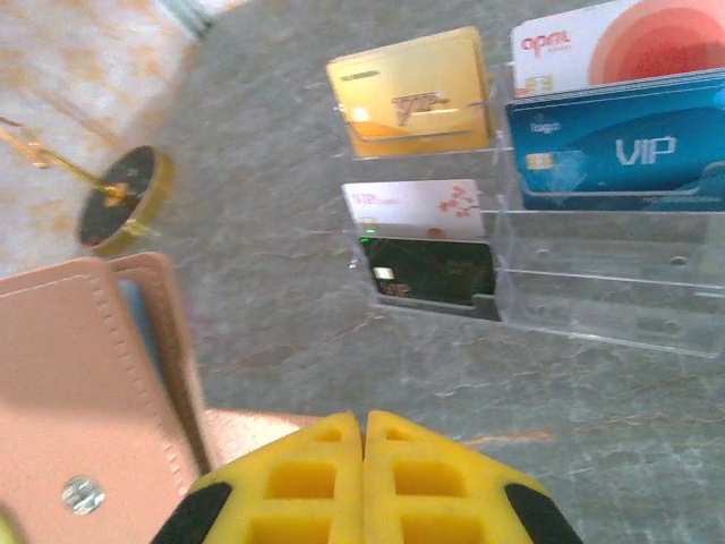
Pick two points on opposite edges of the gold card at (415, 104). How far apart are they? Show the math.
Real size ~ 5.8 cm
Edge pixels: (401, 43), (426, 152)
Size in pixels = sqrt((426 - 401)**2 + (152 - 43)**2) = 112 px
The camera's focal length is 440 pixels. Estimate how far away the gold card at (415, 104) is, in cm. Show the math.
Depth = focal length * real size / size in pixels = 440 * 5.8 / 112 = 22.8 cm
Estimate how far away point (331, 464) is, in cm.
7.1
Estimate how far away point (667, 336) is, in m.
0.215
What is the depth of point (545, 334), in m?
0.245
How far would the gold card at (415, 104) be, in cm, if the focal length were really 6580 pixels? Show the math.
Depth = focal length * real size / size in pixels = 6580 * 5.8 / 112 = 340.8 cm
